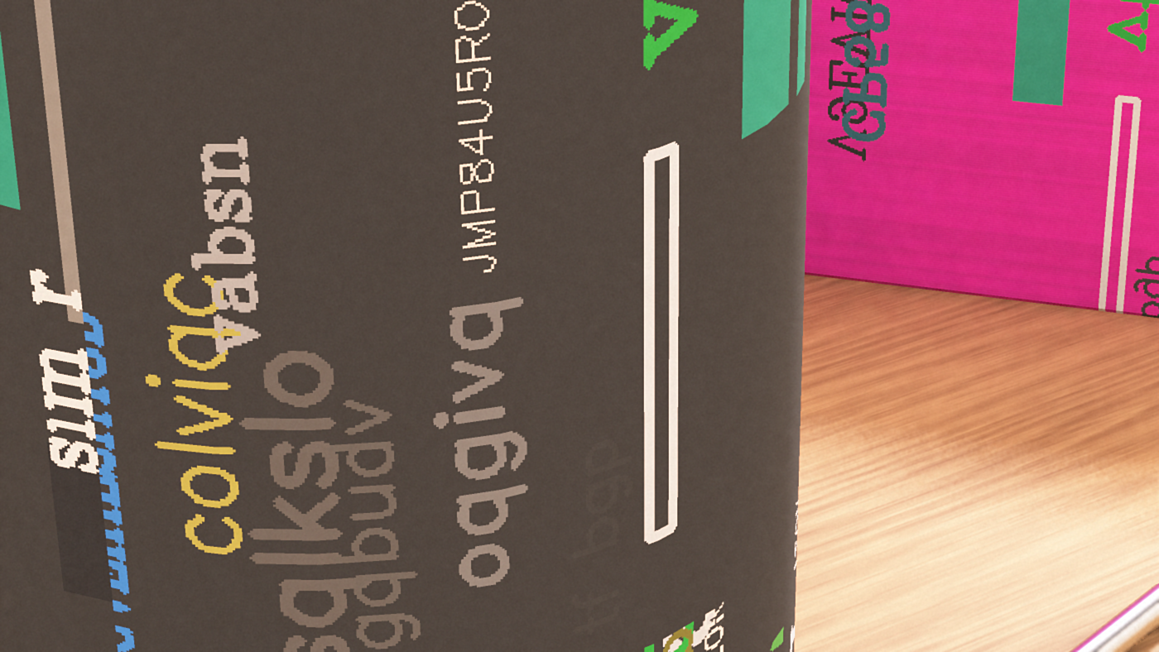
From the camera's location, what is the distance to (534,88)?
0.190 metres

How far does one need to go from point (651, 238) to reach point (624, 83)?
0.014 m

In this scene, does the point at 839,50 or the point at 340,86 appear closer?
the point at 340,86

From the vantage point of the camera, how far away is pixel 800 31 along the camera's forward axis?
216mm

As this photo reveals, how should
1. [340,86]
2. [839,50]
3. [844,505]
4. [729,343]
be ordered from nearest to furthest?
[340,86] < [729,343] < [844,505] < [839,50]

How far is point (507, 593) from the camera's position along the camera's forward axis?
8.15 inches

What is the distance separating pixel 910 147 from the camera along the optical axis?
16.73 inches

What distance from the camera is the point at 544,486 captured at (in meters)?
0.205

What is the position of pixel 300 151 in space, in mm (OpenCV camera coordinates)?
(-21, -13, 187)

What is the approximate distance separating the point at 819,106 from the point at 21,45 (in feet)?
0.832

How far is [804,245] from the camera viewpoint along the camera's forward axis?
0.756ft

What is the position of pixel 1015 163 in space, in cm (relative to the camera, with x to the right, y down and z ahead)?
(7.4, -2.7, 42.0)

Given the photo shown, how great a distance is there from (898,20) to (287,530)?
23.9cm

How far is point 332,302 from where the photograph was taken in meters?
0.193

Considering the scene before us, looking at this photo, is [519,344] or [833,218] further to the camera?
[833,218]

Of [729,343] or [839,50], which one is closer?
[729,343]

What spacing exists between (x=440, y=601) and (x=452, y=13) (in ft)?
0.165

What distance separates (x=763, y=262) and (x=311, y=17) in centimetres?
5.1

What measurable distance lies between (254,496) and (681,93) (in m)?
0.047

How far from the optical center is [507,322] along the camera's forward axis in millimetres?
197

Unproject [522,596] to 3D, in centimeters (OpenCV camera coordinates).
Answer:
(-0.5, 2.3, 20.8)

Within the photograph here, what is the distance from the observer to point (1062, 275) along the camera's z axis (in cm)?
42.5

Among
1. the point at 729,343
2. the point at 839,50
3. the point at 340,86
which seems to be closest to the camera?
the point at 340,86
